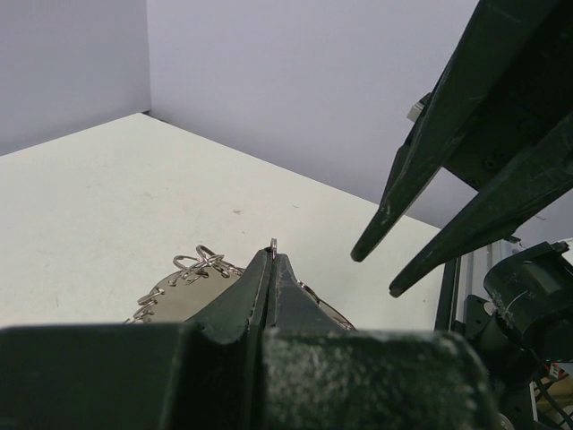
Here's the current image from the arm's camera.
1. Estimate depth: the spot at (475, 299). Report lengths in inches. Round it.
18 in
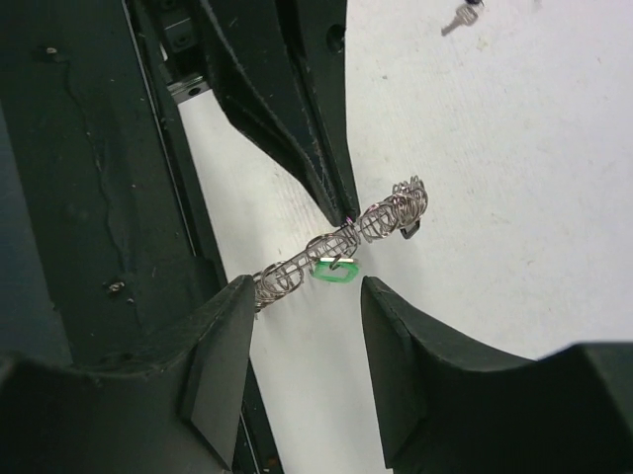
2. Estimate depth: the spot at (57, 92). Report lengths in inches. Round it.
15 in
